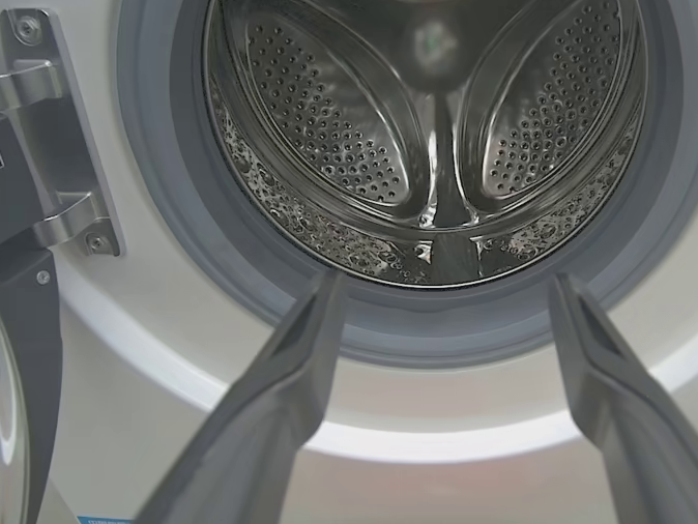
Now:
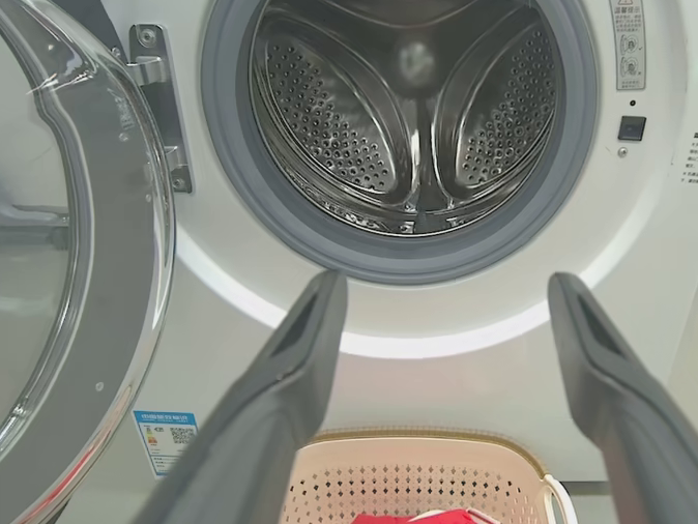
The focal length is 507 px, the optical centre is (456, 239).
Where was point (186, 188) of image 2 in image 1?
[111, 249]
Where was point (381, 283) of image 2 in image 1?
[393, 366]
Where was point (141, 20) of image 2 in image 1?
[15, 2]
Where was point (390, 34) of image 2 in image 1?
[403, 11]
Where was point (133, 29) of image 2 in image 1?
[4, 17]
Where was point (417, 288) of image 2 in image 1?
[444, 372]
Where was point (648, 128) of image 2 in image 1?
out of view
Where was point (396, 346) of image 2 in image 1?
[414, 447]
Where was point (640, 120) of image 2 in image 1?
out of view
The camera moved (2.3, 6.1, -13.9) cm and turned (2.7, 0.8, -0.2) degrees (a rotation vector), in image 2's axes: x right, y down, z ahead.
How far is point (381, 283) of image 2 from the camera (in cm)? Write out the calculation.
Match in image 1: (393, 366)
Lens distortion: small
Without the rotation = (393, 366) rotated by (-2.7, -0.8, 0.2) degrees = (384, 392)
Disparity in y = 392 − 283 = 109 px
Pixels from centre = 392 − 239 = 153 px
Depth = (focal length × move down − pixels from centre × move ahead) / disparity = (507 × 6.1 − 153 × (-13.9)) / 109 = (3092.7 − (-2126.7)) / 109 = 5219.4 / 109 = 47.9 cm
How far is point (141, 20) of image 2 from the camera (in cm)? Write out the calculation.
Match in image 1: (15, 2)
Lens distortion: too large to triangulate
Depth ≈ 37.4 cm
